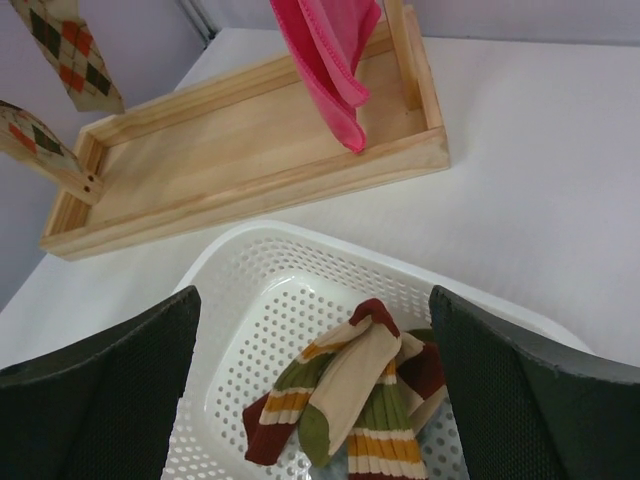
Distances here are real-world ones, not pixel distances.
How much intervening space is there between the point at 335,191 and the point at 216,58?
16.86 inches

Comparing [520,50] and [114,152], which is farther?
[114,152]

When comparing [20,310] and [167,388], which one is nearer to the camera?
[167,388]

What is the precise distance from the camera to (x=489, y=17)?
488 millimetres

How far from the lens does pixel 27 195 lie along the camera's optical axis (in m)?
0.643

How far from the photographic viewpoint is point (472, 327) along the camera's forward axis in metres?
0.107

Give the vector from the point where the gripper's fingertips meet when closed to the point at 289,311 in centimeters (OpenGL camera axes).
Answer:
(-2.8, -5.4, -26.6)

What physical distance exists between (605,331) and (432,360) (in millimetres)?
143

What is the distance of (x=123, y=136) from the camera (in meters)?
0.671

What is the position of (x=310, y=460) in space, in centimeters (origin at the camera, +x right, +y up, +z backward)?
(-0.6, -18.1, -32.0)

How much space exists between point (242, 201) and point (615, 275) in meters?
0.380

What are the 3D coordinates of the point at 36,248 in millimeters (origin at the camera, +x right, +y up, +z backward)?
(-490, -13, -673)

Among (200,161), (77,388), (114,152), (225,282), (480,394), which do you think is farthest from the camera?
(114,152)

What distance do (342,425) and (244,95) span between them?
1.629 feet

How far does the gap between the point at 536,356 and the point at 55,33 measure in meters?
0.598

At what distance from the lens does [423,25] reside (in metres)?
0.540

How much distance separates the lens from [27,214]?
650mm

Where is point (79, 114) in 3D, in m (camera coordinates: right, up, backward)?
(-0.415, 0.220, -0.672)

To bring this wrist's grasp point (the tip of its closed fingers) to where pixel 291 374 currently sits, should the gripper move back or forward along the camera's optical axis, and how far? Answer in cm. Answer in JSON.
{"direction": "forward", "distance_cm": 16.7}

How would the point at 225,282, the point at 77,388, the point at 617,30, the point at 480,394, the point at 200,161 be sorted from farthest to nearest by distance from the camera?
the point at 200,161 → the point at 617,30 → the point at 225,282 → the point at 480,394 → the point at 77,388

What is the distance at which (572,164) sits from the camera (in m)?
0.381

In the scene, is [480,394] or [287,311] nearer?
[480,394]

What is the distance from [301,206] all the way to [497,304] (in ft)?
0.890

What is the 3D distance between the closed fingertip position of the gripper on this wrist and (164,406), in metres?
0.062

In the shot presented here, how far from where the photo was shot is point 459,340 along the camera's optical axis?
11.7cm

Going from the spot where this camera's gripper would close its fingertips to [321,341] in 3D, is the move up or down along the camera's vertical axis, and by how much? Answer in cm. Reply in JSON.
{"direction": "down", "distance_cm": 5.6}

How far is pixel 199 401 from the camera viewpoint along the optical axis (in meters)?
0.397
